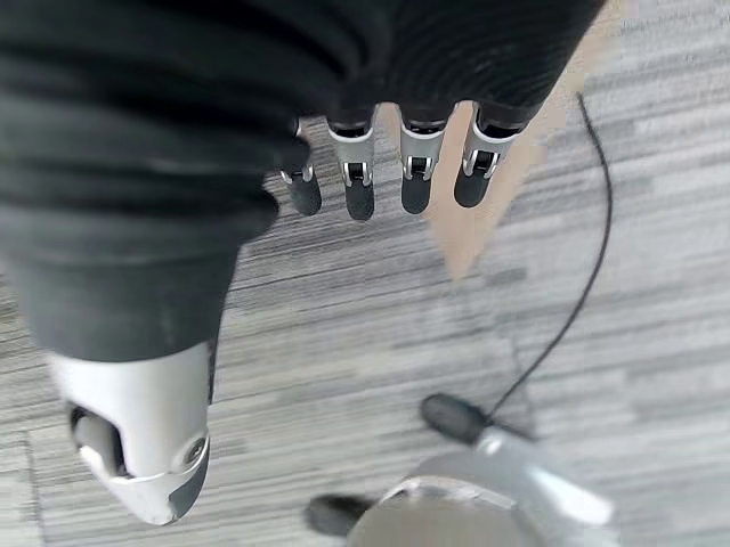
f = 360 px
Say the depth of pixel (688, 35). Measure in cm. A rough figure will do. 55 cm
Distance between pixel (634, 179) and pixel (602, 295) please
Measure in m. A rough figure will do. 0.18 m
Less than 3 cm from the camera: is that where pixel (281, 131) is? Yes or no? no
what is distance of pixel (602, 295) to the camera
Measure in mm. 554 mm
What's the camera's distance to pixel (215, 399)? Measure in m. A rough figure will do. 0.65 m
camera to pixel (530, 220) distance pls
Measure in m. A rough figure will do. 0.57 m
